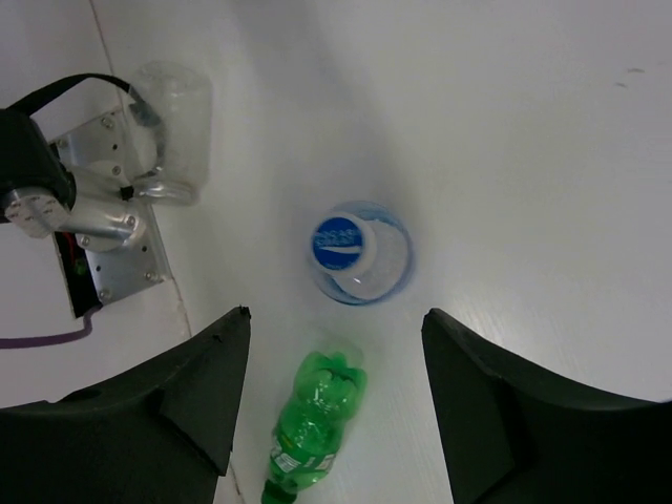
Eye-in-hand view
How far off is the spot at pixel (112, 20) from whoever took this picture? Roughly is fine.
around 47 cm

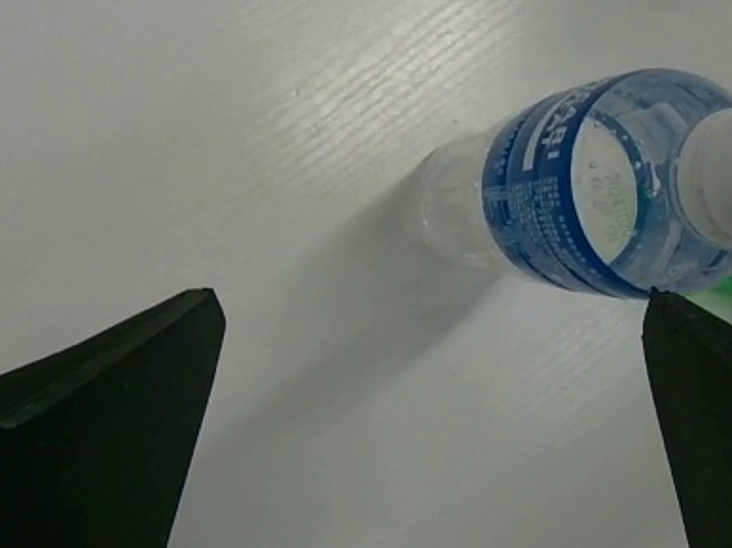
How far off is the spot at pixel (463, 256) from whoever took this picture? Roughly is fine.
around 33 cm

